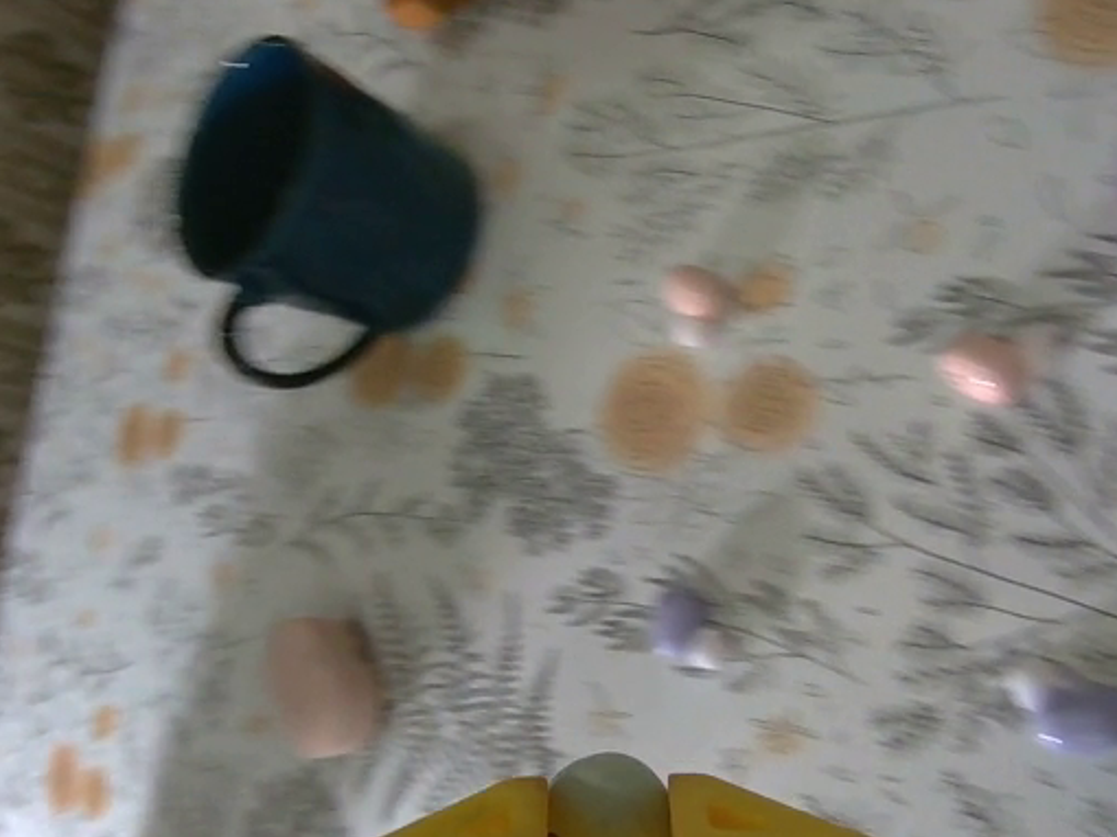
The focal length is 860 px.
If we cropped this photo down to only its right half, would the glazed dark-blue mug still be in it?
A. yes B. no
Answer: B.
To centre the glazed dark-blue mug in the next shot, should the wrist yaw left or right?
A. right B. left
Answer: B.
